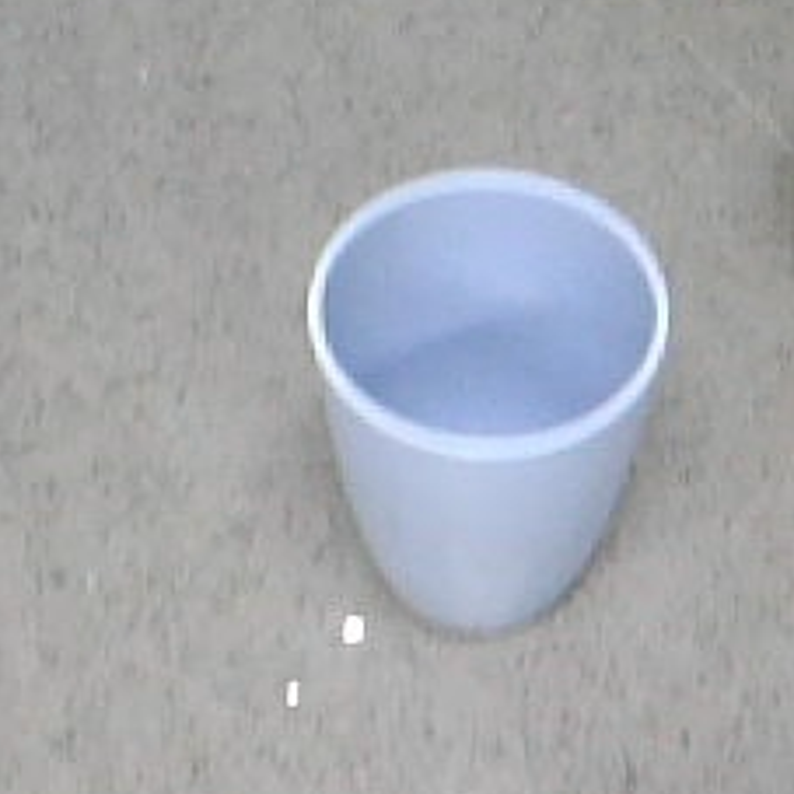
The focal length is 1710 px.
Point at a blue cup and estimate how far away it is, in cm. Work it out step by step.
Pixel: (487, 313)
Opposite edges: (459, 173), (552, 608)
Size in the image = sqrt((552 - 459)**2 + (608 - 173)**2) = 445 px
Actual size ~ 11.1 cm
Depth = focal length * actual size / size in the image = 1710 * 11.1 / 445 = 42.7 cm
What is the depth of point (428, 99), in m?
0.546
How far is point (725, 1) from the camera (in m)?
0.569
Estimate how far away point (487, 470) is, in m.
0.357
